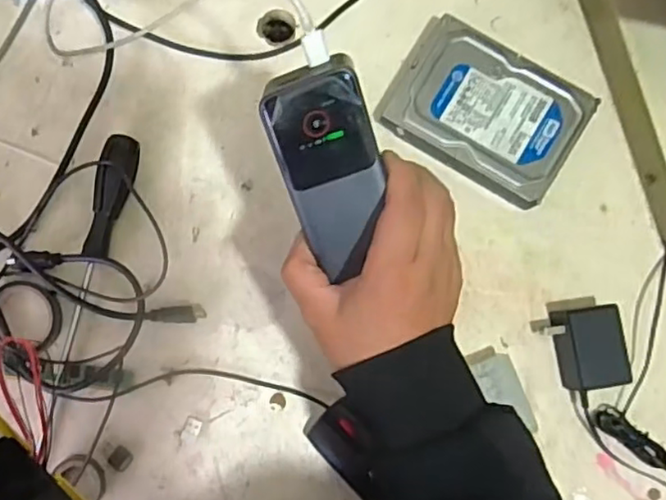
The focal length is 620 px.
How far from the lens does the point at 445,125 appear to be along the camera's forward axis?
535 millimetres

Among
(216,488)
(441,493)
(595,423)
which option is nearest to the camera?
(441,493)

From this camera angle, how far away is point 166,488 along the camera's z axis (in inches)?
18.91

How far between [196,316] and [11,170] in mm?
203

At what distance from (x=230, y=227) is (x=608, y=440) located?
354 millimetres

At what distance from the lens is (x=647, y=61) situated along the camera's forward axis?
1.935 ft

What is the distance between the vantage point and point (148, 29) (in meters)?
0.523

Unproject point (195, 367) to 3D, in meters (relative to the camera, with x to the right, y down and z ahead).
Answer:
(-0.116, 0.098, 0.501)

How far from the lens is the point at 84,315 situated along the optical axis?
486 mm

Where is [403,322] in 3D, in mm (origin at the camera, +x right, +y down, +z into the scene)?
(36, 41, 352)

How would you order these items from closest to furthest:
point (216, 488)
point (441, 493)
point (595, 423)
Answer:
1. point (441, 493)
2. point (216, 488)
3. point (595, 423)

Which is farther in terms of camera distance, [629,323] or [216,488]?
[629,323]

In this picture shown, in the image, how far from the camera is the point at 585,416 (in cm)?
54.2

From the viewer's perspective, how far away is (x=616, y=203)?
1.868ft

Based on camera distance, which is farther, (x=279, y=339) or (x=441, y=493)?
(x=279, y=339)

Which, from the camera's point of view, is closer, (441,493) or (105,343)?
(441,493)

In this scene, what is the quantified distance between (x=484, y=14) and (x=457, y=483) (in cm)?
40.0

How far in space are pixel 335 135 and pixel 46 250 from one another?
0.279m

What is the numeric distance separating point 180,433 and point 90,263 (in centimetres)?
15.9

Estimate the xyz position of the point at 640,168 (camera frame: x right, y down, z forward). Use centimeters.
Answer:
(25.6, -6.6, 60.5)

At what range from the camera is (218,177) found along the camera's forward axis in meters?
0.522

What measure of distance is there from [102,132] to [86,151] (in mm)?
21

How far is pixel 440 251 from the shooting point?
362mm
